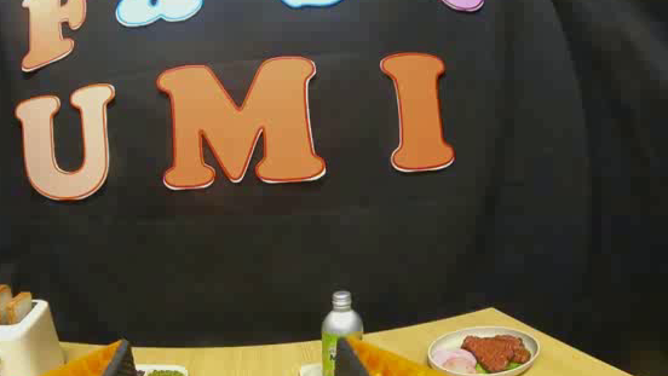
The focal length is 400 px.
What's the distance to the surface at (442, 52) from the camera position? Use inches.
around 35.0 in
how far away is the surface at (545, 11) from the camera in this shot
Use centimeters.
around 85.0 cm
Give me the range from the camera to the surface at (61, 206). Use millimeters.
around 779 mm
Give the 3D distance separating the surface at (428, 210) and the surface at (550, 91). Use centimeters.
around 49.5 cm
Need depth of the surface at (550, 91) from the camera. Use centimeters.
around 90.2 cm
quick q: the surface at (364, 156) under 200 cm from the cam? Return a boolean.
true
